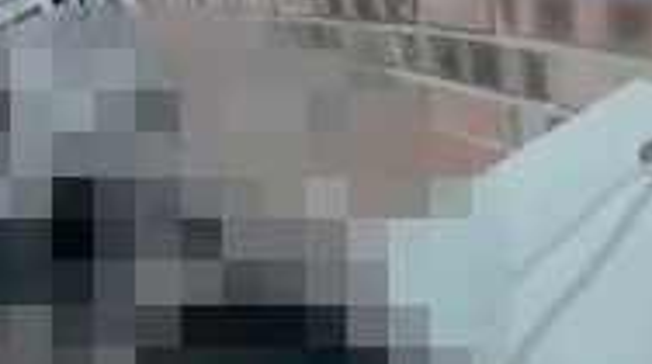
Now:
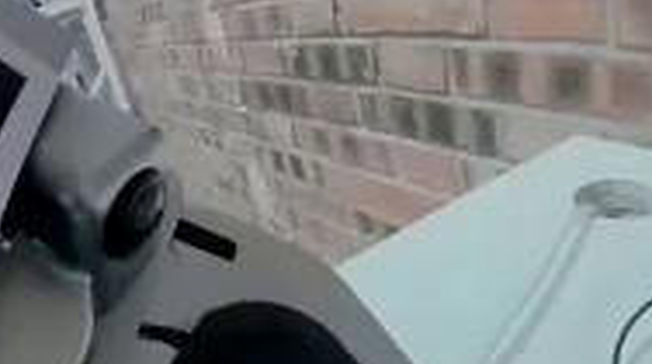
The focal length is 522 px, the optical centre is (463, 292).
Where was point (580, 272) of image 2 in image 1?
[640, 234]
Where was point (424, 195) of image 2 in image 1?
[469, 141]
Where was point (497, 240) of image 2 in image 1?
[557, 204]
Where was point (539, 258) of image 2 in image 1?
[604, 226]
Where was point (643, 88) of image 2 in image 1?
out of view
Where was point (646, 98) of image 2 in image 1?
out of view
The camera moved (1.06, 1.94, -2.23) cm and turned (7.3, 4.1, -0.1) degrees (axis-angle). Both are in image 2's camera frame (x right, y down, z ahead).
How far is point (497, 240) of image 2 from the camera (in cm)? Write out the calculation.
Match in image 1: (557, 204)
Lens distortion: small
With the camera's turn undone = (557, 204) rotated by (-7.3, -4.1, 0.1) degrees = (518, 272)
Disparity in y = 272 - 240 = 32 px
Pixels from centre = 272 - 292 = -20 px
Depth = (focal length * move down - pixels from centre * move ahead) / disparity = (522 * 1.94 - (-20) * (-2.23)) / 32 = (1012.68 - 44.6) / 32 = 968.08 / 32 = 30.3 cm
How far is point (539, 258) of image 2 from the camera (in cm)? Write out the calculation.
Match in image 1: (604, 226)
Lens distortion: small
With the camera's turn undone = (604, 226) rotated by (-7.3, -4.1, 0.1) degrees = (564, 294)
Disparity in y = 294 - 258 = 36 px
Pixels from centre = 294 - 292 = 2 px
Depth = (focal length * move down - pixels from centre * move ahead) / disparity = (522 * 1.94 - 2 * (-2.23)) / 36 = (1012.68 - (-4.46)) / 36 = 1017.14 / 36 = 28.3 cm
